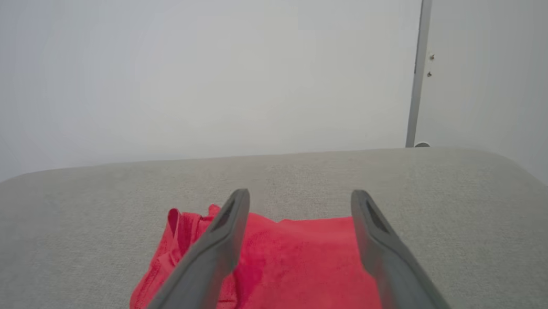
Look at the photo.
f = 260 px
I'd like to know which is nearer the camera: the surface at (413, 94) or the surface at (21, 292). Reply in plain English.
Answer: The surface at (413, 94) and the surface at (21, 292) differ in depth, and the closer of them is the surface at (21, 292).
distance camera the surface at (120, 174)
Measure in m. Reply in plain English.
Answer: Looking through the camera, the surface at (120, 174) is about 0.513 meters away.
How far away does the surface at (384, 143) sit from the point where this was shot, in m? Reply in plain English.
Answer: The depth of the surface at (384, 143) is 0.629 meters.
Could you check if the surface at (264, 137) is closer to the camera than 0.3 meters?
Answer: No.
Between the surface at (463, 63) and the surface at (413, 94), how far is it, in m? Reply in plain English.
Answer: The vector from the surface at (413, 94) to the surface at (463, 63) has a length of 0.125 meters.
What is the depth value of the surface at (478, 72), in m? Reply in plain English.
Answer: As far as I can tell, the surface at (478, 72) is 0.528 meters from the camera.
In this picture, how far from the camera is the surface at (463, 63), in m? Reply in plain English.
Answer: The range from the camera to the surface at (463, 63) is 0.528 meters.
